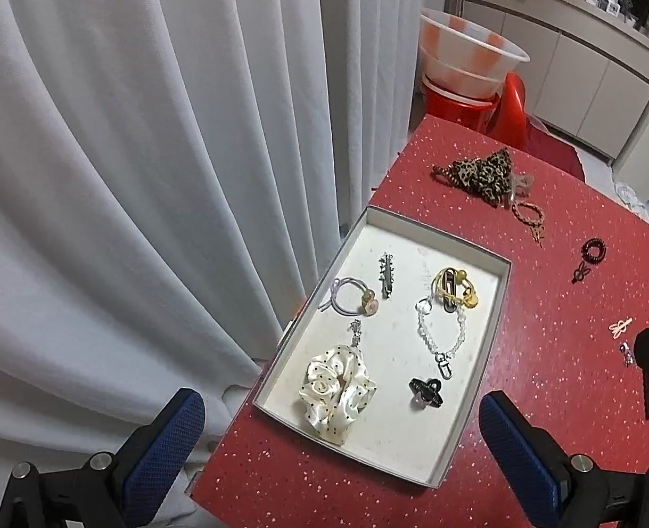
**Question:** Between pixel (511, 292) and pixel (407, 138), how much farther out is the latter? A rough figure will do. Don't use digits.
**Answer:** ninety-five centimetres

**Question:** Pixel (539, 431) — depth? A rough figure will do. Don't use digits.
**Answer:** seven centimetres

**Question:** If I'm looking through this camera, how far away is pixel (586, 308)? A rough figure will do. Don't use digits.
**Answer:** thirty-six centimetres

